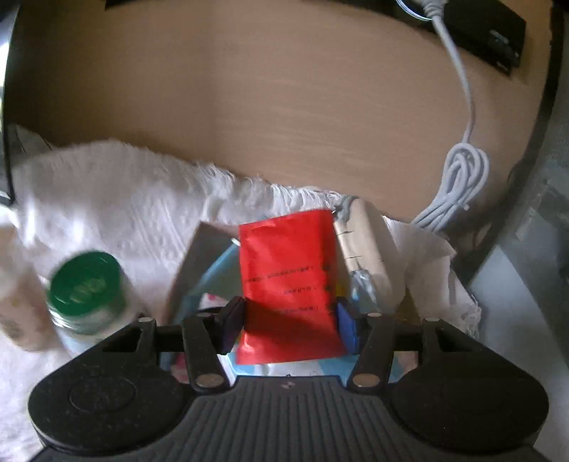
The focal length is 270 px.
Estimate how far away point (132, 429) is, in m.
0.036
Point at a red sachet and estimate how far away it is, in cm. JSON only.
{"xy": [279, 284], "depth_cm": 12.3}
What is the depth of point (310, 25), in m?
0.186
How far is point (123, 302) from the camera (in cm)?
14.7
